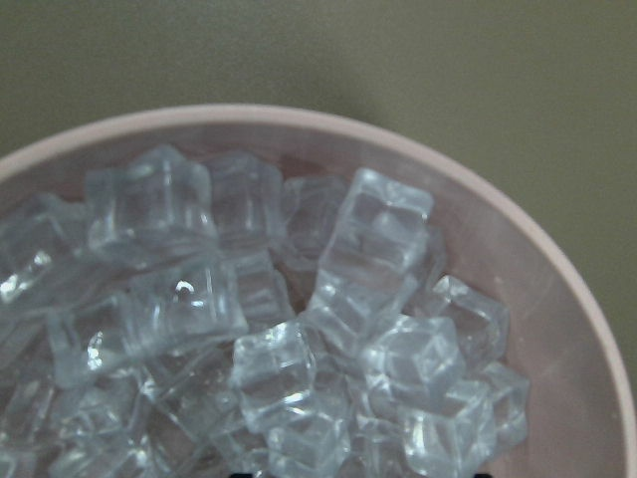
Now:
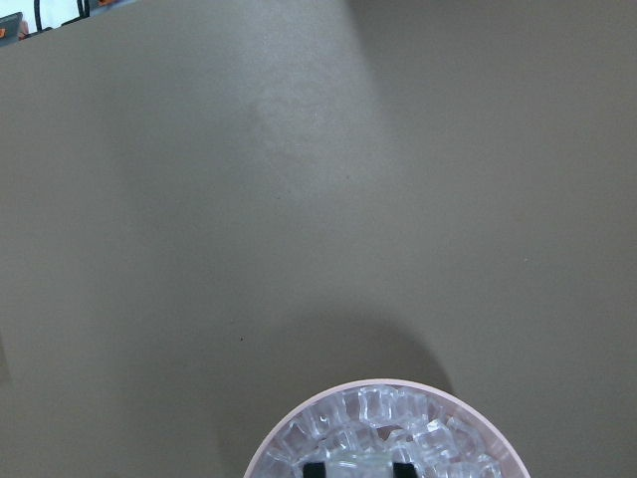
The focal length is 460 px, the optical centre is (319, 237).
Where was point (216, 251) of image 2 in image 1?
out of view
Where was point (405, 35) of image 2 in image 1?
out of view
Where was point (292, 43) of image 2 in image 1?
out of view
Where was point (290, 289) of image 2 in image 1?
out of view
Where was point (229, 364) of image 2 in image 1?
out of view
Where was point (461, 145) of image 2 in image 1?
out of view
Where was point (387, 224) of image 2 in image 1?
out of view
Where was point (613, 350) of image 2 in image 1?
out of view
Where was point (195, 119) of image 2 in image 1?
out of view
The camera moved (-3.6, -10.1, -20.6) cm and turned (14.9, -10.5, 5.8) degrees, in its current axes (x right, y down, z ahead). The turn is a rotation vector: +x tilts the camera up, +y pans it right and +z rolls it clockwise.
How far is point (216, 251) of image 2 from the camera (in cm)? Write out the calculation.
Match in image 1: out of view, so can't triangulate
Depth ≈ 41.8 cm
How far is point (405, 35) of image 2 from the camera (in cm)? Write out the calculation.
Match in image 1: out of view, so can't triangulate
Depth ≈ 43.7 cm
